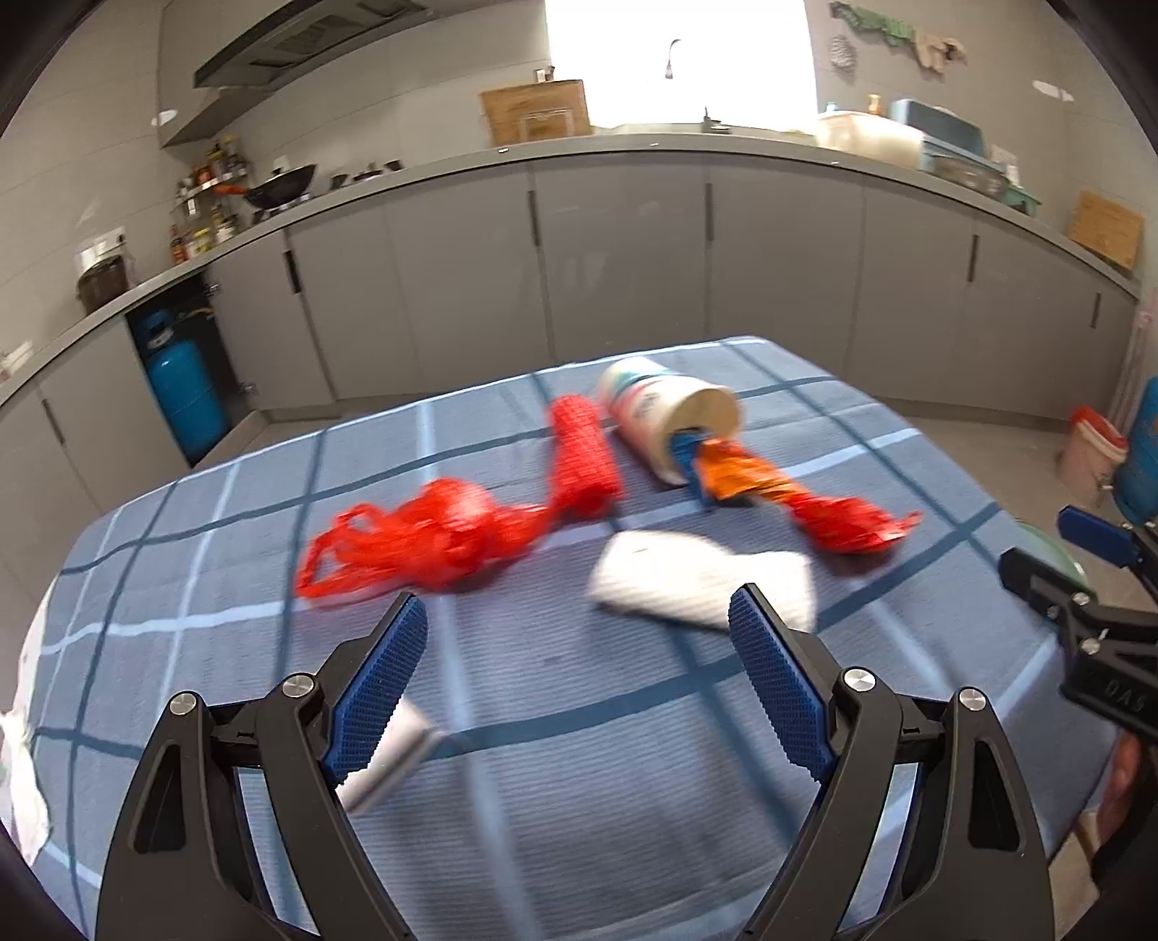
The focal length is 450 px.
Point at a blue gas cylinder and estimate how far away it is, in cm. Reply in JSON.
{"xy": [195, 413], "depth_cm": 122.9}
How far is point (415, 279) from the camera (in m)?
1.121
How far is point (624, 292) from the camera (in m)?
1.078
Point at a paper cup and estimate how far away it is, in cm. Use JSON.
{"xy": [645, 397], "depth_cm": 26.5}
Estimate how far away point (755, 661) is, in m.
0.094
